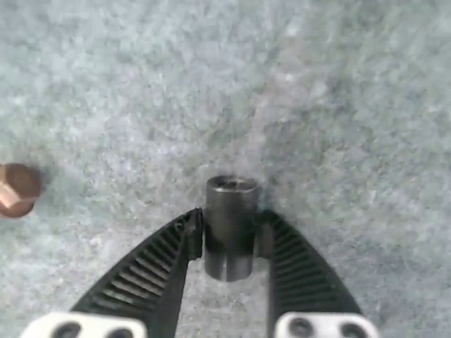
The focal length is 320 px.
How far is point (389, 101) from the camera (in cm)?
11.2
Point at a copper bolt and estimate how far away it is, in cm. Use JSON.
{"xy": [15, 189], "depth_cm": 10.6}
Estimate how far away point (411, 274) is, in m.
0.13
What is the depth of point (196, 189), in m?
0.12
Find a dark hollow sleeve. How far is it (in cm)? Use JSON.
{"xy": [231, 242], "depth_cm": 11.1}
